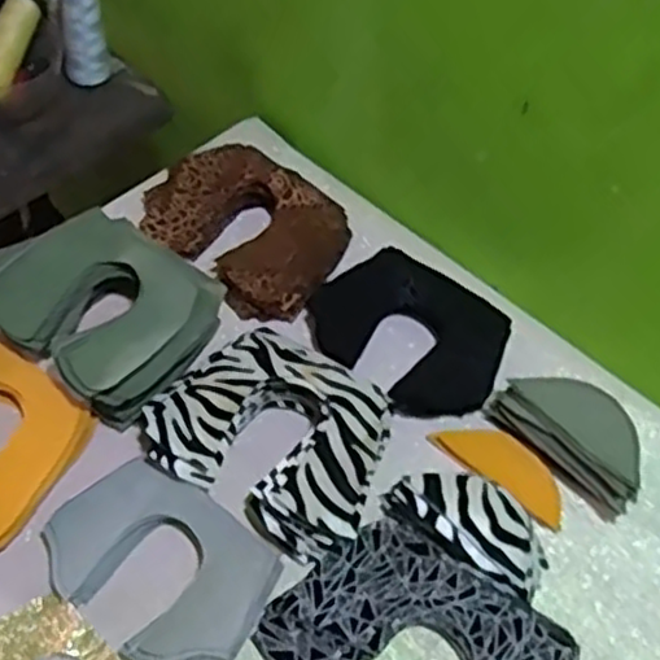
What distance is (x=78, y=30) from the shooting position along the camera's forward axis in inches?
32.37

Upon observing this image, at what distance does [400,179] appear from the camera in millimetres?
834

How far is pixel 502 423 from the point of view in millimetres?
679

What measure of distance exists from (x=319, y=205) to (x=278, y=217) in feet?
0.128

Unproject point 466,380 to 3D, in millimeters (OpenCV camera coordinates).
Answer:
(107, 42, 690)

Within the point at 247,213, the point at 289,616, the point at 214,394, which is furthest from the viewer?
the point at 247,213

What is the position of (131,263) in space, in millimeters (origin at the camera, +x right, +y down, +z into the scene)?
(-158, -53, 667)

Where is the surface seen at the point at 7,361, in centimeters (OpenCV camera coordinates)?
(-25.4, 2.4, 64.2)

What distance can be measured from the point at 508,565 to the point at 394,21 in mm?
446

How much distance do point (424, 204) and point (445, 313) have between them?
14.4 cm

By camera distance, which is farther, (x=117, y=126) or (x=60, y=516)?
(x=117, y=126)

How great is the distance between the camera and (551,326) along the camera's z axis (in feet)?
2.437

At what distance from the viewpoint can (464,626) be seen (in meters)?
0.557

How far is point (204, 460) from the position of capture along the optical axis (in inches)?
23.31

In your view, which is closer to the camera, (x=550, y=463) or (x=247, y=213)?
(x=550, y=463)

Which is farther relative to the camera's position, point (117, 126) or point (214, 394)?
point (117, 126)

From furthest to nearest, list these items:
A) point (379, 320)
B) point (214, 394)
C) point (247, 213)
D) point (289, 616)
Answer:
1. point (247, 213)
2. point (379, 320)
3. point (214, 394)
4. point (289, 616)

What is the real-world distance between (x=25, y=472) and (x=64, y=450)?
0.105ft

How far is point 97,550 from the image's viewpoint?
55.8cm

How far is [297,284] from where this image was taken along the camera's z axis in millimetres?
728

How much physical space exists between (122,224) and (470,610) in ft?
1.300

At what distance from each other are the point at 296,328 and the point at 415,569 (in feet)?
0.795

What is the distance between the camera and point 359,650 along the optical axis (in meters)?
0.545
